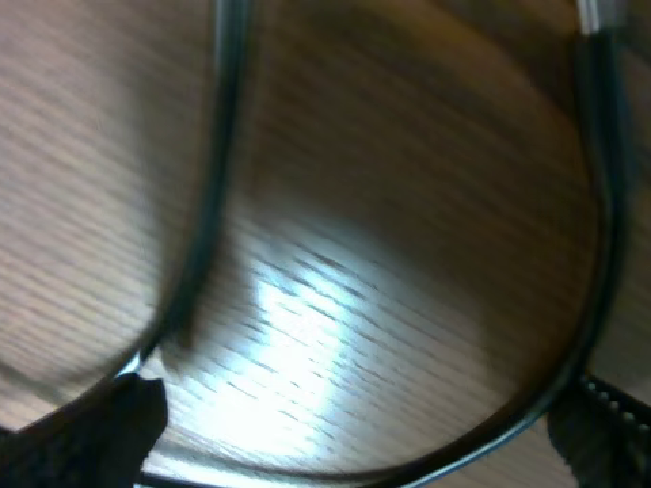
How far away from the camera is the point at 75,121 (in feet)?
0.274

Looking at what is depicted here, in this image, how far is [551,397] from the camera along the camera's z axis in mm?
92

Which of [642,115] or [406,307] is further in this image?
[406,307]

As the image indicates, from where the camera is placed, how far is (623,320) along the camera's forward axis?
0.267ft

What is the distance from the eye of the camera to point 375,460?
108 mm

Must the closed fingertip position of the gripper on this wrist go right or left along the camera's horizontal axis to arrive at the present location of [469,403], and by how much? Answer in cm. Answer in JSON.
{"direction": "right", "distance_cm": 2.6}

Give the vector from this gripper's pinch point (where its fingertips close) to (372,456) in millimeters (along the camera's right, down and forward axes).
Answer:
(5, 18, 12)

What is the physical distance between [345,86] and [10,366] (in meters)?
0.107

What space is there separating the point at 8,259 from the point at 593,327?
0.123m

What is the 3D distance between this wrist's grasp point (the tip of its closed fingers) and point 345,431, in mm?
15

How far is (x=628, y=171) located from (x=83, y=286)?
110 millimetres

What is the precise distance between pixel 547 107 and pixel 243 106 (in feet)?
0.166

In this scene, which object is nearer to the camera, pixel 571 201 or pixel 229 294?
pixel 571 201

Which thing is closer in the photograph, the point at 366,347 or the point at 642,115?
the point at 642,115

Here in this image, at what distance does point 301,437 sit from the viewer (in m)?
0.108

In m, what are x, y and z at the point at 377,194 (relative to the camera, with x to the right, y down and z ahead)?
(0.010, -0.009, 0.079)

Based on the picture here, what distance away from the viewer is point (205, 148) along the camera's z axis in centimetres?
8.1

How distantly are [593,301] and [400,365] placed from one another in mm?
41

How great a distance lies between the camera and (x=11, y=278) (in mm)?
102

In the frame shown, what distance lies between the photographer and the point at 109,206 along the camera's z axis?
0.090 meters

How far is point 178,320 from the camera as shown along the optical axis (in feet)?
0.325

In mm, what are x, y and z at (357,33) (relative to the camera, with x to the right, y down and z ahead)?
(5, -33, 69)

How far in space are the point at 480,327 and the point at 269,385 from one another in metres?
0.049

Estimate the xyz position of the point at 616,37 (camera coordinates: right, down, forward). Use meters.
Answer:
(0.044, -0.031, 0.063)

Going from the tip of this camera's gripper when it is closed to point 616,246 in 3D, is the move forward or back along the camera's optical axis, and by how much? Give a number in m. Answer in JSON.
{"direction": "back", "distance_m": 0.019}
